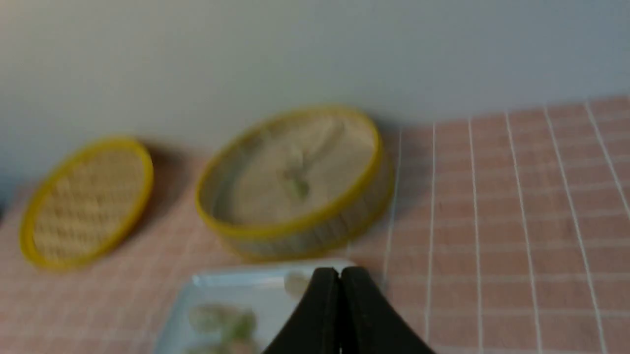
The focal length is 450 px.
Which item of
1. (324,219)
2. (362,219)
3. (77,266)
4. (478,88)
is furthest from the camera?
(77,266)

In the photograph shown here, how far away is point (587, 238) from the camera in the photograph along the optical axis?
432 mm

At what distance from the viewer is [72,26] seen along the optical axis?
66.0 centimetres

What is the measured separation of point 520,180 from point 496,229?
0.253 feet

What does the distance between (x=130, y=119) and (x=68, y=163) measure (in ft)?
0.477

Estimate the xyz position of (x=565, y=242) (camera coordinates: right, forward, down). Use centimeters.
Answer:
(23.4, 43.7, 5.6)

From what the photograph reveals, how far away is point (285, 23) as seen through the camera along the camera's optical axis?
0.592m

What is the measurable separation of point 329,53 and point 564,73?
303mm

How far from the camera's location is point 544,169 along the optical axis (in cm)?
51.1

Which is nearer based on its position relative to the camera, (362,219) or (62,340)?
(362,219)

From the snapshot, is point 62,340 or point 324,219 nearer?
point 324,219

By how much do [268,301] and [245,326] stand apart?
0.120ft

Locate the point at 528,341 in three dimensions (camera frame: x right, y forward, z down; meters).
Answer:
(0.174, 0.383, 0.134)

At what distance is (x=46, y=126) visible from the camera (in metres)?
0.842

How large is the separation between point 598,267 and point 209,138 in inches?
23.91

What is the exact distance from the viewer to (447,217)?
509 mm

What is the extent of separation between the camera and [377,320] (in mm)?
86

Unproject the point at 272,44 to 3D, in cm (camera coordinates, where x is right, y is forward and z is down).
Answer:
(-7.1, 61.8, -19.5)

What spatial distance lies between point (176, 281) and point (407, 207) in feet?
1.016

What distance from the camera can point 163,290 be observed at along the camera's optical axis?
576 mm

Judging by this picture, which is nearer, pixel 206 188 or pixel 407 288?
pixel 407 288

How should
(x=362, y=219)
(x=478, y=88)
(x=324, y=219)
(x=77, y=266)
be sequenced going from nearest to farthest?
(x=324, y=219) → (x=362, y=219) → (x=478, y=88) → (x=77, y=266)

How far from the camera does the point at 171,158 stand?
818mm
